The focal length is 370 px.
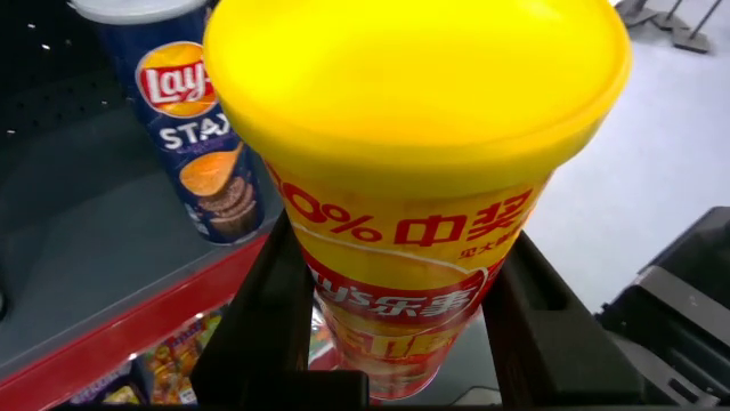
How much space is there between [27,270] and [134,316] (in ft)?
0.369

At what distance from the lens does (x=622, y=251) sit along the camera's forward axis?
1.582m

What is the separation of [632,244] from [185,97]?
1.879 meters

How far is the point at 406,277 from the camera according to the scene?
0.067m

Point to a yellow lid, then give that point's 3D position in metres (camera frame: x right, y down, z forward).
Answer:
[416, 170], at (0.006, -0.005, 0.043)

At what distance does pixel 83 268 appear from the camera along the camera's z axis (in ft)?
1.056

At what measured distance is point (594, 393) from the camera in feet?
0.199

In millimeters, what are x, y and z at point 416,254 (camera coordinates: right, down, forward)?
(9, 7, 61)

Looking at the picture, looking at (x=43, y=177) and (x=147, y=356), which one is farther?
(x=43, y=177)

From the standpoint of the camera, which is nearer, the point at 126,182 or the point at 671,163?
the point at 126,182

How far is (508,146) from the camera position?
0.142 feet

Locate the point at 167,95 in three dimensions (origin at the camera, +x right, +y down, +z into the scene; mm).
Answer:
(-118, -70, 224)

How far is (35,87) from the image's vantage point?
16.47 inches

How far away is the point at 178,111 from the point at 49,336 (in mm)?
204

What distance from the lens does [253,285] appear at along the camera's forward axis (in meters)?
0.082

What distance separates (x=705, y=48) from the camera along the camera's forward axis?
2773 mm

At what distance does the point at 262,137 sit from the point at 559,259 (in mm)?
1700

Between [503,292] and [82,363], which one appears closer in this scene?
[503,292]
